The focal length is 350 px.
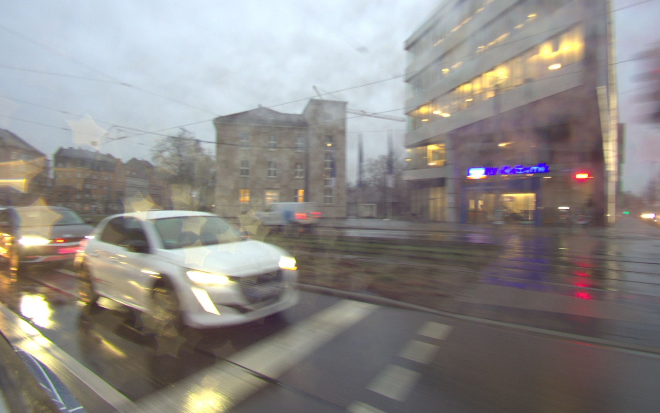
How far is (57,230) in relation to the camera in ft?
29.1

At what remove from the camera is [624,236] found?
17.6 metres

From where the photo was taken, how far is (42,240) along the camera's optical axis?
847 cm

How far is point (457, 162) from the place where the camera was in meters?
33.9

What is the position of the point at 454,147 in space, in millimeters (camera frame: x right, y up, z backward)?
(11799, 5430, -33468)

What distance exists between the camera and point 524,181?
29.1 meters

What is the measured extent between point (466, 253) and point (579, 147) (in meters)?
28.9

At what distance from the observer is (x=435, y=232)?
70.5 feet

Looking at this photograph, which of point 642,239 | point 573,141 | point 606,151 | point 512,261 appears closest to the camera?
point 512,261

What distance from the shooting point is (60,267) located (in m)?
8.80

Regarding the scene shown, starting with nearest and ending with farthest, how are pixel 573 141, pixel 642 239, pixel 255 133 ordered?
pixel 642 239 < pixel 573 141 < pixel 255 133

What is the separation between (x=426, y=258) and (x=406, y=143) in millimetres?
31209

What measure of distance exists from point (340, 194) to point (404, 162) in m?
30.1

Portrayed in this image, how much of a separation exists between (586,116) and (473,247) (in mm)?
21260

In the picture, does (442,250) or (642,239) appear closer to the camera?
(442,250)

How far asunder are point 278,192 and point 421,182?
60.9 ft

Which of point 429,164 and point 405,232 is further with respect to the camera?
point 429,164

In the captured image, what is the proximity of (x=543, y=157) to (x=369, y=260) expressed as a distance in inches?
1125

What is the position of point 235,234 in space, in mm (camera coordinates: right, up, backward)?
(-1480, -426, -5468)

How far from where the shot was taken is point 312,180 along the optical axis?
46.4m

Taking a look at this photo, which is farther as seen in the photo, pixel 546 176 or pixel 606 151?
pixel 546 176

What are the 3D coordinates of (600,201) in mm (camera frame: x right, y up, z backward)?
(20031, 363, -26301)

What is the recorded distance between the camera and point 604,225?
86.8 ft
